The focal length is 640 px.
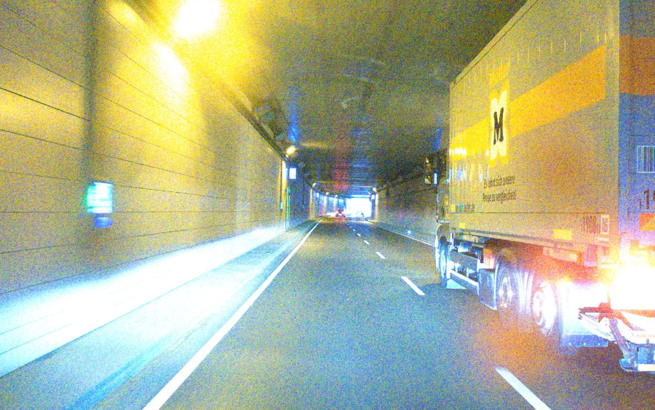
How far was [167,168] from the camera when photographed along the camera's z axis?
975cm

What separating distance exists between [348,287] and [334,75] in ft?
17.7

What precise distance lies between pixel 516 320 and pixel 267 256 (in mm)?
11013

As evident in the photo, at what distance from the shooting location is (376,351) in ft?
23.3

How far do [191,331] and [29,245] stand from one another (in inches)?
120

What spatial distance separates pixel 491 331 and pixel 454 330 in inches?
19.0

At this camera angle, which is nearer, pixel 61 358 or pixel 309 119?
pixel 61 358

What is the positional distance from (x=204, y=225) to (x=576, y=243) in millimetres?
8147

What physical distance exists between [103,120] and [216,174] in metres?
6.78

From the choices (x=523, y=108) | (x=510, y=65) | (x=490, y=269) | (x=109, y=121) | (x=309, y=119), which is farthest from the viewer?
(x=309, y=119)

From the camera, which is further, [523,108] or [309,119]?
[309,119]

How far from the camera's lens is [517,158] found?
801 cm

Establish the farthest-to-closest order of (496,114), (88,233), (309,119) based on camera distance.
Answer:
(309,119)
(496,114)
(88,233)

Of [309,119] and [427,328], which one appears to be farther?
[309,119]

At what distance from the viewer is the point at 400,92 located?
1771cm

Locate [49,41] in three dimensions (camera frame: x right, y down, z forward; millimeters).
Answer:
(-2388, -1340, 5633)

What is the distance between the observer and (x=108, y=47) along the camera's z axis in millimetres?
7055

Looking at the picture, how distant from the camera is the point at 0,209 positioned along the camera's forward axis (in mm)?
4932

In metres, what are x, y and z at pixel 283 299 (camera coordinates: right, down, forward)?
(-0.78, 1.57, 11.26)

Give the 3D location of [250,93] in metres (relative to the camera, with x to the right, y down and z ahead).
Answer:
(-2.16, -2.99, 18.20)

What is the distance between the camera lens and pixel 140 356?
6152mm

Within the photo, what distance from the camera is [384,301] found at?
36.4 feet

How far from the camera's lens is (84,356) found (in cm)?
611
